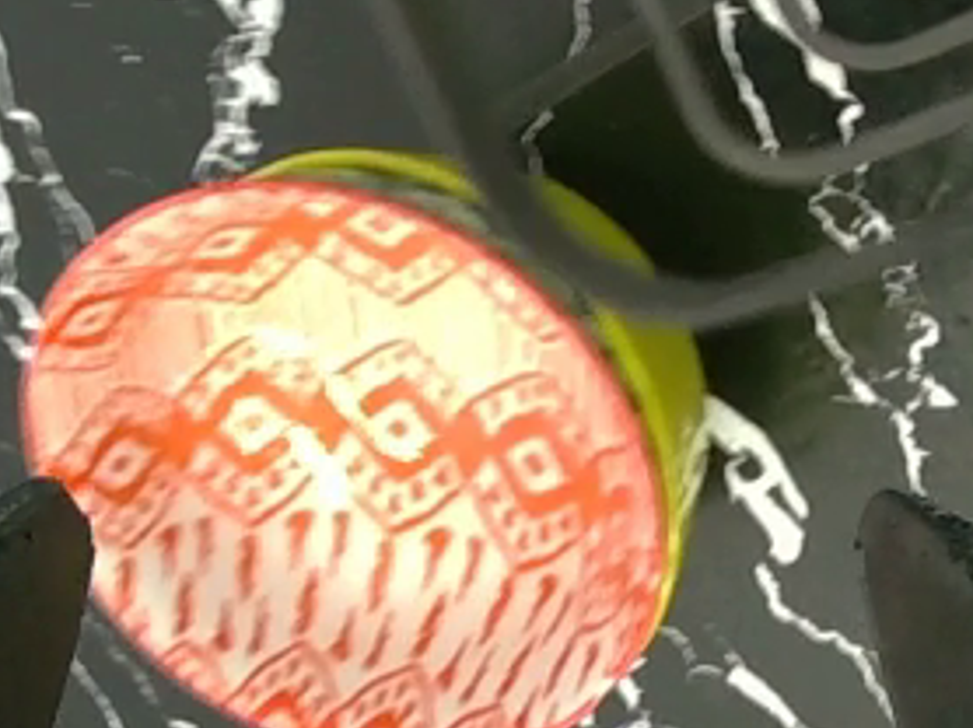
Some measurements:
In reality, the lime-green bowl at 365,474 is 11.4 cm wide.
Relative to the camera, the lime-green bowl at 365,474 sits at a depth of 28.4 cm.
